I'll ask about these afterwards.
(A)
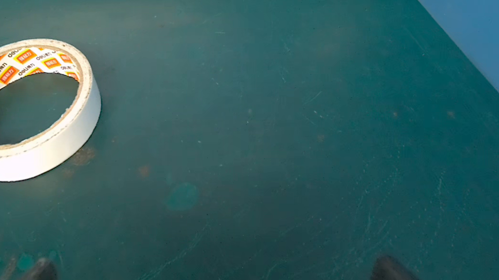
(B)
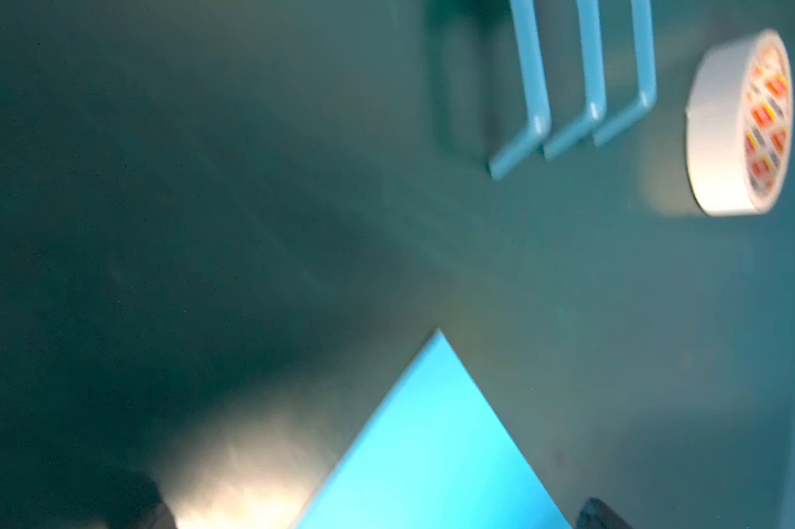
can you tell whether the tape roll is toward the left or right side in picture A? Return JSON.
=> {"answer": "left"}
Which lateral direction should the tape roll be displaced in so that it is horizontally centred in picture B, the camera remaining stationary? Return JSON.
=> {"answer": "left"}
